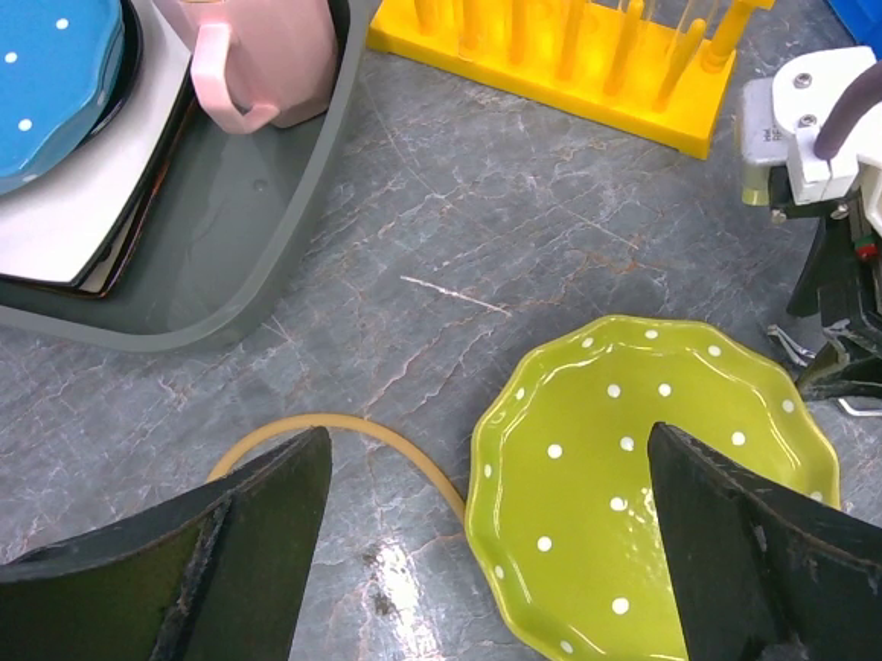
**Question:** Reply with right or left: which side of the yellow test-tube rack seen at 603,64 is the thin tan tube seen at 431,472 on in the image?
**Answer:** left

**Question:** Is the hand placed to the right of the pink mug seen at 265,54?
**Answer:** yes

